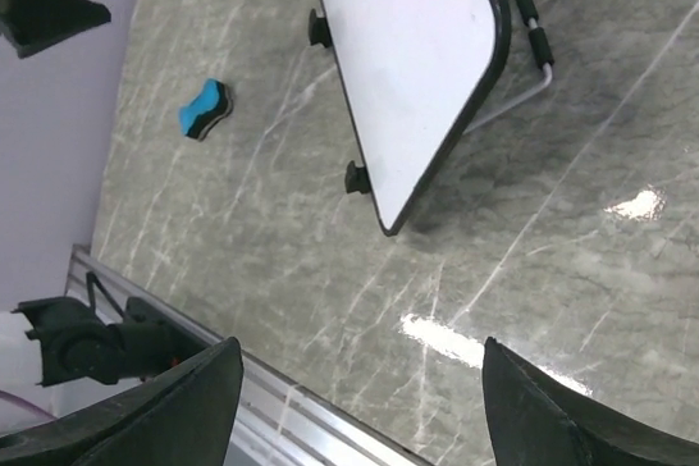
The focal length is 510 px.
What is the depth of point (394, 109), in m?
0.313
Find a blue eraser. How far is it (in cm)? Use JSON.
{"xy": [211, 106], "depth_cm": 53.1}
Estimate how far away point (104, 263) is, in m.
0.714
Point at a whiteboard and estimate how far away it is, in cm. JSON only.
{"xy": [420, 50], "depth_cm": 26.3}
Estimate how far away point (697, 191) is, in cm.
28.2
